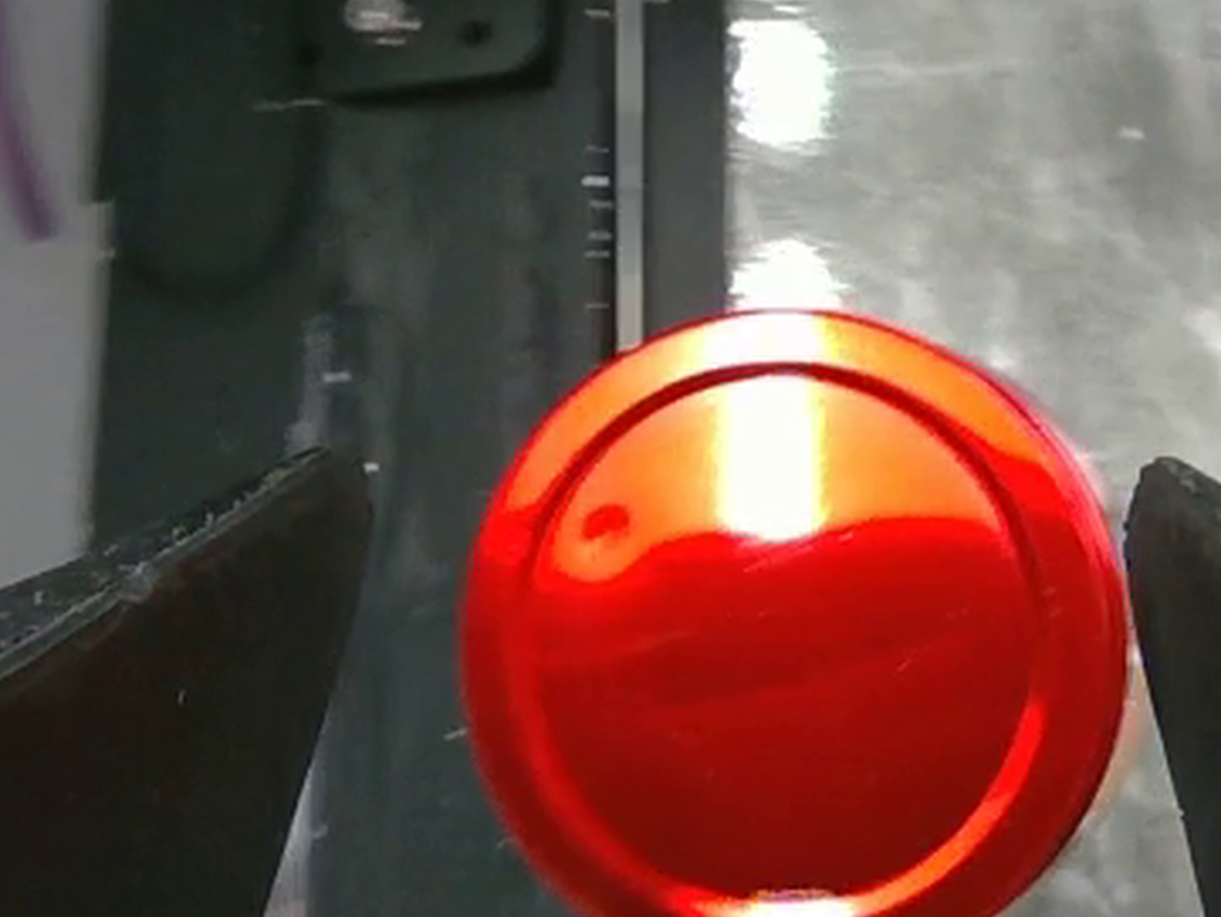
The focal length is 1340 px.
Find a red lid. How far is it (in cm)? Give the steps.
Location: (799, 590)
Opposite edges: (461, 647), (1124, 647)
Span in pixels = 1124 - 461 = 663 px
Physical span: about 6.2 cm
Distance = focal length * physical span / span in pixels = 1340 * 6.2 / 663 = 12.5 cm
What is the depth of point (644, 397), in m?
0.130
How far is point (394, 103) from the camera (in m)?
0.295
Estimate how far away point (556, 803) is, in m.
0.120
